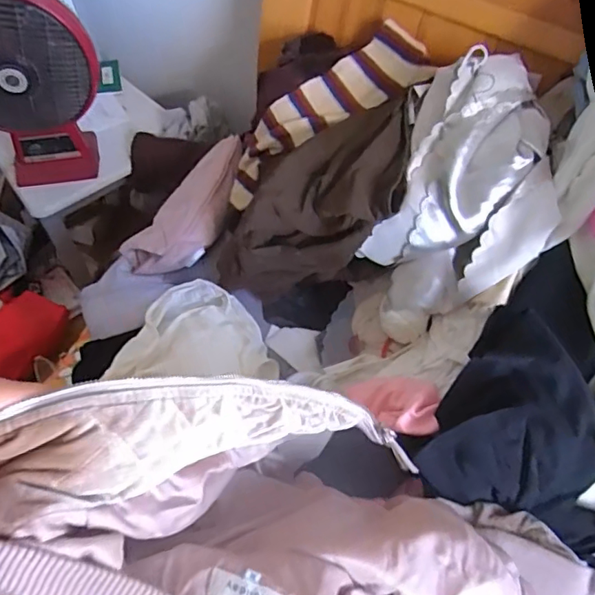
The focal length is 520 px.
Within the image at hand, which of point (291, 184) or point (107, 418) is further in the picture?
point (291, 184)

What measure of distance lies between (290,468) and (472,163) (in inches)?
18.19

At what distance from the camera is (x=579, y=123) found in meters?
0.73

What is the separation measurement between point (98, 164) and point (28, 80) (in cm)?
26.2

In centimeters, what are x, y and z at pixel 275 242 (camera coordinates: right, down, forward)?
(-3.6, -9.0, 85.6)

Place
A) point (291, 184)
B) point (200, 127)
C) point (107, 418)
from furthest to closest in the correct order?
1. point (200, 127)
2. point (291, 184)
3. point (107, 418)

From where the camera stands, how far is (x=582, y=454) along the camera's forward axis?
61.7cm

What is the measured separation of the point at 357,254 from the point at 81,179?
71.3 centimetres

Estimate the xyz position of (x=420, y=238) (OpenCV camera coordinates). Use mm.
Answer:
(178, -85, 759)

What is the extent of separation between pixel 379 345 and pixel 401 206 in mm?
220

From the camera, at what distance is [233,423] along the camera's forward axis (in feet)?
1.30

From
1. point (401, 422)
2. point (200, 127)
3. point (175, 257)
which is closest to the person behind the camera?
point (401, 422)

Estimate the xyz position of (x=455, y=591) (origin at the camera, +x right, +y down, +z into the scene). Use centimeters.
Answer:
(13.5, 25.0, 44.5)

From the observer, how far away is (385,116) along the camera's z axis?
81.1cm

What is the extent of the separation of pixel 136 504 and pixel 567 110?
2.595 ft

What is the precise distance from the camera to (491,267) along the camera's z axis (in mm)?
731

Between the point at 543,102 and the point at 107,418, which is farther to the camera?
the point at 543,102

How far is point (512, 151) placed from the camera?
0.72 metres

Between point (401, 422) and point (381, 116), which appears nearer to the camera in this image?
point (401, 422)

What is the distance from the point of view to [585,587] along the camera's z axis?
58.1cm

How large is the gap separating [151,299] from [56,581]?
695 millimetres

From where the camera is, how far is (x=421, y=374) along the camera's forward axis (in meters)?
0.76

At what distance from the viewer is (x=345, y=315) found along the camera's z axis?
858 millimetres
